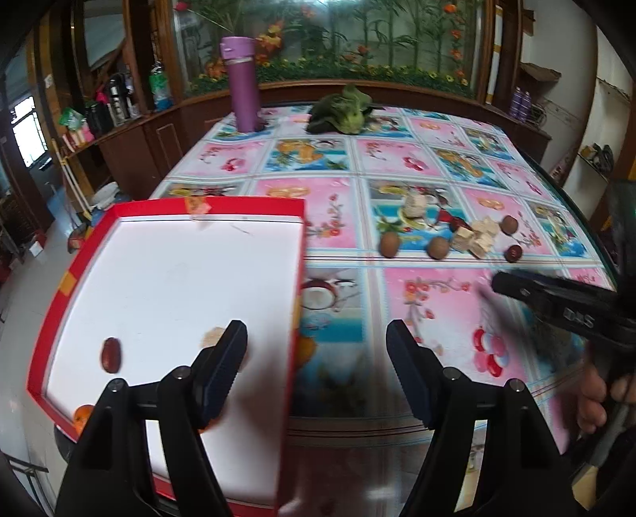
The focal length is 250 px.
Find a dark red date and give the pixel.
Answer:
(111, 355)

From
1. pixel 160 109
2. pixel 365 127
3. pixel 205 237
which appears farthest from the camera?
pixel 160 109

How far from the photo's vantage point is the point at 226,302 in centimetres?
18.5

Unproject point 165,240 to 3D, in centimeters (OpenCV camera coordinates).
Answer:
(-16.2, -2.4, 22.9)

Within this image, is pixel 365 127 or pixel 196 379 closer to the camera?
pixel 196 379

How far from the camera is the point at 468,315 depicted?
0.575ft

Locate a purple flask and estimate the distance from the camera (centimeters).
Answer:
(240,83), 37.1 centimeters

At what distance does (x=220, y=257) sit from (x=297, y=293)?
96mm

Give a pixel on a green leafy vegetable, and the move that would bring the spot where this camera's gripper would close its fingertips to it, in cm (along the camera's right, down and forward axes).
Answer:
[344, 111], offset (5.1, -30.2, 24.3)

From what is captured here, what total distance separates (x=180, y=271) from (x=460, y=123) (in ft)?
2.211

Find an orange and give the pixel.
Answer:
(81, 415)

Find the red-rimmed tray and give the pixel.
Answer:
[300, 254]

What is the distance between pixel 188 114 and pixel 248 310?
1.396 metres

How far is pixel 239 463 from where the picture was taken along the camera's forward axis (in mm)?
107

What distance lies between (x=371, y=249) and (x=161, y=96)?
144.9cm

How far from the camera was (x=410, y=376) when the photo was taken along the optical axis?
8.1 cm

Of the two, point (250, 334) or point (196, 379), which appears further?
point (250, 334)

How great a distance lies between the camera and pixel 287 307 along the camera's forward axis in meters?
0.185

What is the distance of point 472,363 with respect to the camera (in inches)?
5.82

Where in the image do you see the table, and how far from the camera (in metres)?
(342, 330), 0.175 metres

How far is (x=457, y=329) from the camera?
0.551 ft

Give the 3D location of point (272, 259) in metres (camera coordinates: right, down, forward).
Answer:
(-0.038, -0.003, 0.216)

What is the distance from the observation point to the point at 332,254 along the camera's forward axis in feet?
0.735
